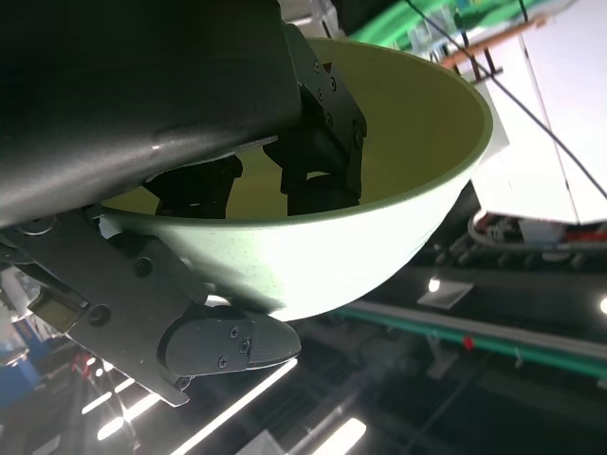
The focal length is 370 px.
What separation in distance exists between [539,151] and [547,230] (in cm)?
298.4

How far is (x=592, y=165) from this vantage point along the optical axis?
1604 mm

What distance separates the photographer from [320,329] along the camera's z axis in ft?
16.090

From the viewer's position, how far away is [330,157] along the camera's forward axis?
122 mm

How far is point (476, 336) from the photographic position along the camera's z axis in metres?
3.443

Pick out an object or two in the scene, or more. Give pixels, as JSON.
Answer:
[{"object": "bowl", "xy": [398, 181]}]

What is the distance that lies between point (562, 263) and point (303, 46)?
4512 mm

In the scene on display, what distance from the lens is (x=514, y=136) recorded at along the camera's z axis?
1871mm

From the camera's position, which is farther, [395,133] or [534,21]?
[534,21]

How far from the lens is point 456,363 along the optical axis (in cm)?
355.7

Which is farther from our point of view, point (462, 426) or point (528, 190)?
point (462, 426)

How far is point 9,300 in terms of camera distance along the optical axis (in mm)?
1117

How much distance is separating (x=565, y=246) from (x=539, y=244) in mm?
268

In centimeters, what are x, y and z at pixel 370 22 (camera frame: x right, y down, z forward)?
(13.1, -45.1, 80.6)

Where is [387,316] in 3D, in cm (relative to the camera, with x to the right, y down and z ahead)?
(87.9, 100.2, 424.3)

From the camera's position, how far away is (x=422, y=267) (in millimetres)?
4809

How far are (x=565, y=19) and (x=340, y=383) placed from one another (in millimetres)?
3635

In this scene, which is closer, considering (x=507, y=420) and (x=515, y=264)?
(x=507, y=420)
